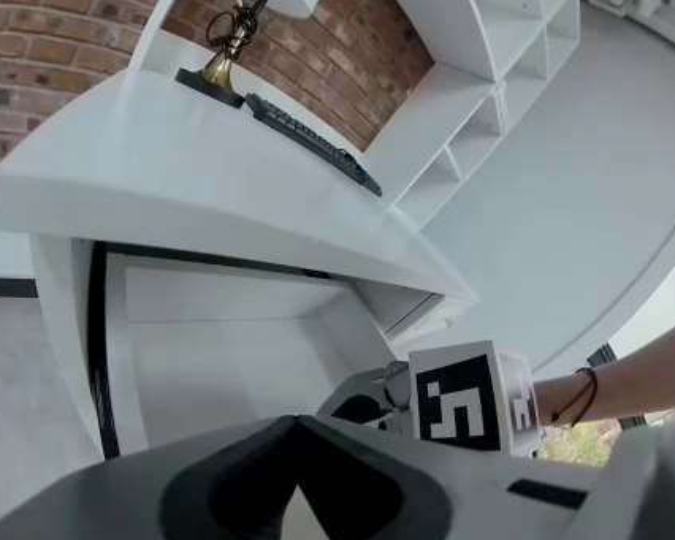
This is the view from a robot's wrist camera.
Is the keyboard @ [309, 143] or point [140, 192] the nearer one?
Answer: From the camera's viewpoint, the closer of the keyboard @ [309, 143] and point [140, 192] is point [140, 192].
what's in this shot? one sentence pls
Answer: A wrist or gripper camera looks at a white desk with an open, empty-looking drawer, a black keyboard and a brass-coloured lamp-like stand on top, a brick wall behind, and a person's arm by a marker cube at the right.
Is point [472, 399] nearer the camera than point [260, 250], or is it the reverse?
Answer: Between point [260, 250] and point [472, 399], the nearer to the camera turns out to be point [260, 250].
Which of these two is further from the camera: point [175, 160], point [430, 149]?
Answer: Of the pair point [175, 160] and point [430, 149], the one farther out is point [430, 149].
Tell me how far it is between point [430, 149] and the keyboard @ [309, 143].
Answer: Measured in 3D, the distance from point [430, 149] to the keyboard @ [309, 143] is 16.0 in.
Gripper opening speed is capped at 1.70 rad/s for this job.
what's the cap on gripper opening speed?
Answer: 1.70 rad/s
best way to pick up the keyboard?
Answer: Grip it across its narrow width near the middle and lift it level.
